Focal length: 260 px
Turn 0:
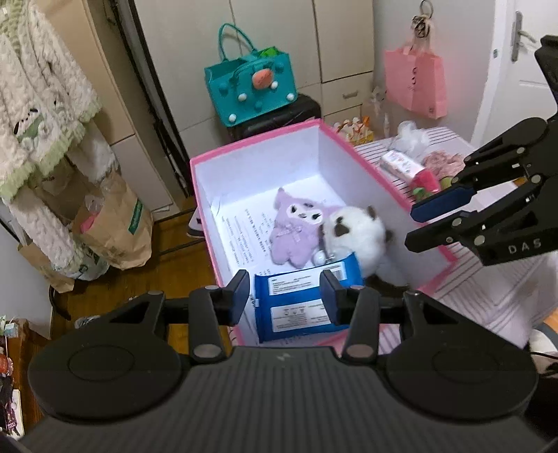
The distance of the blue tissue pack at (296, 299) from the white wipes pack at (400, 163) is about 303 millimeters.
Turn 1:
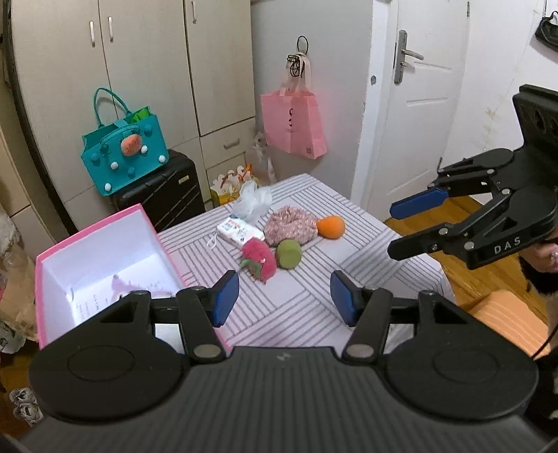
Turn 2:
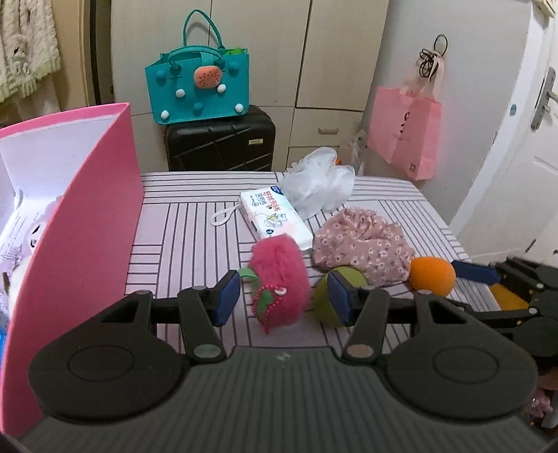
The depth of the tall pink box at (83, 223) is 116 millimeters.
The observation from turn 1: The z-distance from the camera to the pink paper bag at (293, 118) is 1022 millimeters.
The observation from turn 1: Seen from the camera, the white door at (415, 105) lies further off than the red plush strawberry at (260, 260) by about 628 millimeters.
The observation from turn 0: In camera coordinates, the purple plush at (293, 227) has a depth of 339 millimeters.
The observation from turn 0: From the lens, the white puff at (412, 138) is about 441 millimeters away.
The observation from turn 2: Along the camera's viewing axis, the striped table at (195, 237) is 235 millimeters out.
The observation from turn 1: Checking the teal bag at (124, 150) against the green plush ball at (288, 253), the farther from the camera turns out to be the teal bag.
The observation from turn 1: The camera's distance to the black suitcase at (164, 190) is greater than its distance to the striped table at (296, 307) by 547 millimeters.
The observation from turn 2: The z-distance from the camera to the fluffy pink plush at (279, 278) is 162 millimeters.
